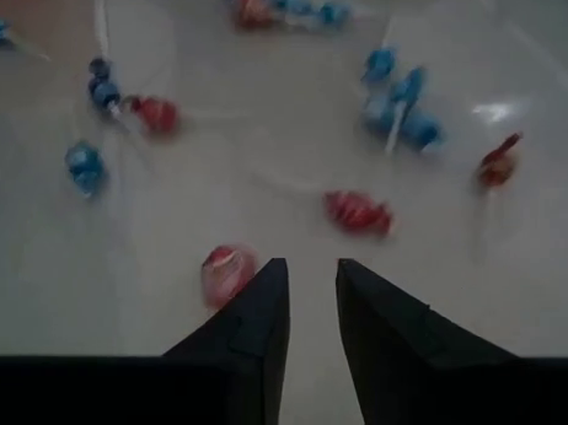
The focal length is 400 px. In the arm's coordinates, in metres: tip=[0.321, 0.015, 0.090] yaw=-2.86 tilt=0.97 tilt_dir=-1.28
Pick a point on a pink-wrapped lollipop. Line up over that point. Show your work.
Pink-wrapped lollipop: at (228, 274)
Spot straight below the gripper: (301, 362)
Gap right in the image ≈ -0.035 m
Gap up in the image ≈ 0.034 m
Image right, in the arm's axes = (cos(yaw), sin(yaw)) = (cos(-2.86), sin(-2.86)) = (-0.961, -0.278)
Image up, in the arm's axes = (-sin(yaw), cos(yaw)) = (0.278, -0.961)
Move = gap right · image right + gap up · image up = -0.035 · (-0.961, -0.278) + 0.034 · (0.278, -0.961) = (0.043, -0.023) m
Goal = tip + move = (0.321, 0.015) + (0.043, -0.023) = (0.364, -0.008) m
Distance to move = √(0.043² + (-0.023)²) = 0.049 m
Lined up before the move (within 0.02 m)? 0.049 ≥ 0.02, so no
